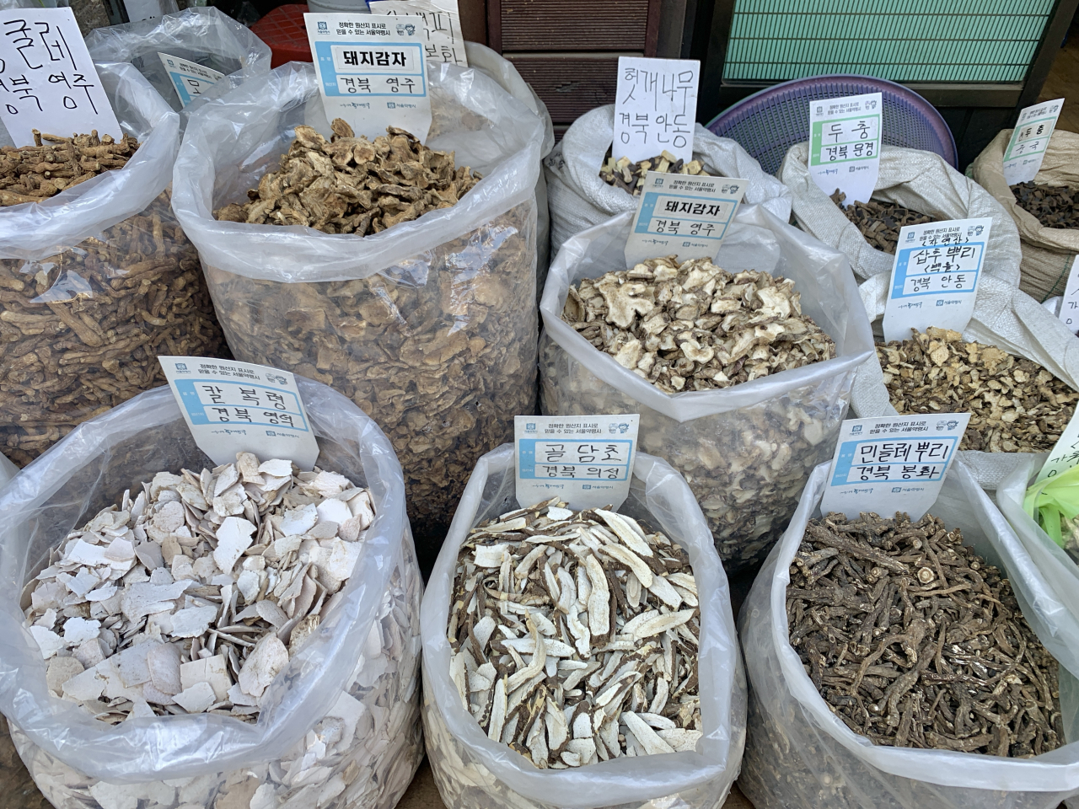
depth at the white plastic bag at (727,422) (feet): 4.1
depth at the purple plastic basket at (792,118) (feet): 5.7
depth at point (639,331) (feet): 4.5
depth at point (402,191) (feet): 4.0
